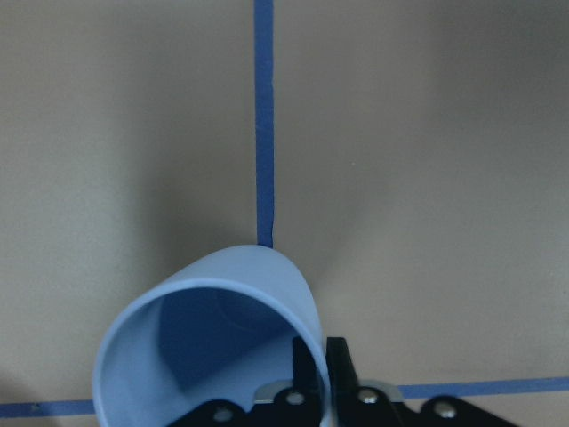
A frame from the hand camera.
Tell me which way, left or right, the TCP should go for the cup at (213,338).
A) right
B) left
B
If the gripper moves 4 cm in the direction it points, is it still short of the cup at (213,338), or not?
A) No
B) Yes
B
